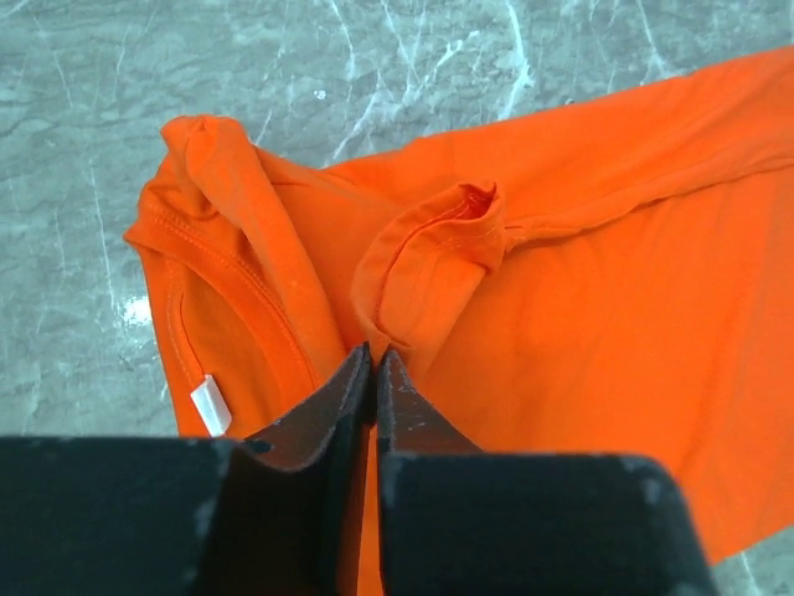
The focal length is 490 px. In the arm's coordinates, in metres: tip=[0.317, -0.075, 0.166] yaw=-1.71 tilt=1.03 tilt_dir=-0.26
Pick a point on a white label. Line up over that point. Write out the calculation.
White label: pixel (207, 397)
Going straight down, the gripper lands at: (335, 362)
Gap right in the picture ≈ -0.069 m
Gap up in the picture ≈ -0.020 m
Picture right, in the arm's axes = (cos(yaw), sin(yaw)) = (cos(-1.71), sin(-1.71)) = (-0.139, -0.990)
Picture up, in the arm's axes = (-sin(yaw), cos(yaw)) = (0.990, -0.139)
Move = gap right × picture right + gap up × picture up = -0.069 × (-0.139, -0.990) + (-0.020) × (0.990, -0.139) = (-0.010, 0.071) m
Target = tip + move = (0.317, -0.075) + (-0.010, 0.071) = (0.307, -0.004) m
Distance to move = √((-0.010)² + 0.071²) = 0.072 m
Lined up before moving (within 0.02 m)? 0.072 ≥ 0.02, so no
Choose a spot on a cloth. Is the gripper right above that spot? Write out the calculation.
Cloth: pixel (575, 270)
Going straight down, the gripper lands at: (335, 362)
Gap right in the picture ≈ 0.159 m
Gap up in the picture ≈ 0.065 m
Picture right, in the arm's axes = (cos(yaw), sin(yaw)) = (cos(-1.71), sin(-1.71)) = (-0.139, -0.990)
Picture up, in the arm's axes = (-sin(yaw), cos(yaw)) = (0.990, -0.139)
Move = gap right × picture right + gap up × picture up = 0.159 × (-0.139, -0.990) + 0.065 × (0.990, -0.139) = (0.042, -0.166) m
Target = tip + move = (0.317, -0.075) + (0.042, -0.166) = (0.359, -0.241) m
Distance to move = √(0.042² + (-0.166)²) = 0.171 m
Lined up (within 0.02 m)? 0.171 ≥ 0.02, so no
